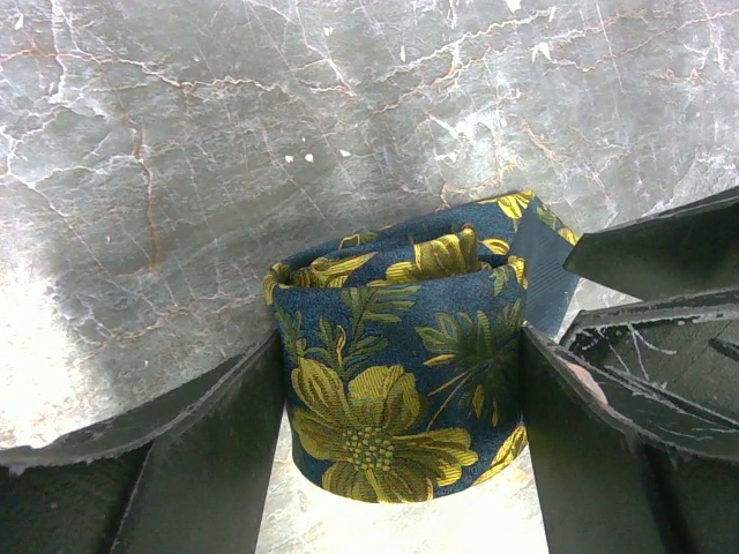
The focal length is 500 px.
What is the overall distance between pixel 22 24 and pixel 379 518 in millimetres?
199

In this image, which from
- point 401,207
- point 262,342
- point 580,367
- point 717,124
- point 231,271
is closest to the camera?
point 580,367

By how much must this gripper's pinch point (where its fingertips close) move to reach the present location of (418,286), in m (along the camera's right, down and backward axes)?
(0.002, -0.017, 0.034)

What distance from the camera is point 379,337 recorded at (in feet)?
0.382

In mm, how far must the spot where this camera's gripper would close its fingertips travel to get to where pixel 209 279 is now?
65

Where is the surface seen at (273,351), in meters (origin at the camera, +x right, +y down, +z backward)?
(-0.025, 0.019, -0.131)

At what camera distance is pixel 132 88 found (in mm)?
152

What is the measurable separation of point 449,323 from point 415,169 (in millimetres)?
93

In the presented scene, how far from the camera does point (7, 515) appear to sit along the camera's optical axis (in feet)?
0.168

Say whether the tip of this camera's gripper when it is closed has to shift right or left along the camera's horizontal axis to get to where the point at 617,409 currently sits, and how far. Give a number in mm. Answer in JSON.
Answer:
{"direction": "right", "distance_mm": 33}

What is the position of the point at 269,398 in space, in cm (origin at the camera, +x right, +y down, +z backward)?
(-2.5, 3.0, -12.7)

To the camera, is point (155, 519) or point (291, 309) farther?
point (291, 309)

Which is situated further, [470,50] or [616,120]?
[616,120]

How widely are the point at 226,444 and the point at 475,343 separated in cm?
6.0

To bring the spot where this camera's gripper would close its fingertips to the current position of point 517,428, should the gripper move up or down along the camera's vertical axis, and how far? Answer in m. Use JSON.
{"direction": "down", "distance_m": 0.022}

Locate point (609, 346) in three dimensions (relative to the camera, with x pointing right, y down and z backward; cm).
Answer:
(6.2, 1.8, -12.4)

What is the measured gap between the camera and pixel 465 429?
123 millimetres

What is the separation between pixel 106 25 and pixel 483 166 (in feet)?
0.458

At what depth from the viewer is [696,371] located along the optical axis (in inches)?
4.62

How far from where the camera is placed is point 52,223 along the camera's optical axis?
0.146 meters

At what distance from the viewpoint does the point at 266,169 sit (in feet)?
0.558

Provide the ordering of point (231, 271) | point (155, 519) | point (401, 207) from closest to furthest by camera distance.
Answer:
1. point (155, 519)
2. point (231, 271)
3. point (401, 207)

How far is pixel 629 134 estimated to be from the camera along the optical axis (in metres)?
0.247

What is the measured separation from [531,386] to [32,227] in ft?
0.465

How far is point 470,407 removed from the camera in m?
0.123

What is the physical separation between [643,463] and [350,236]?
0.419ft

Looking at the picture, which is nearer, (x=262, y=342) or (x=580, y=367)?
(x=580, y=367)
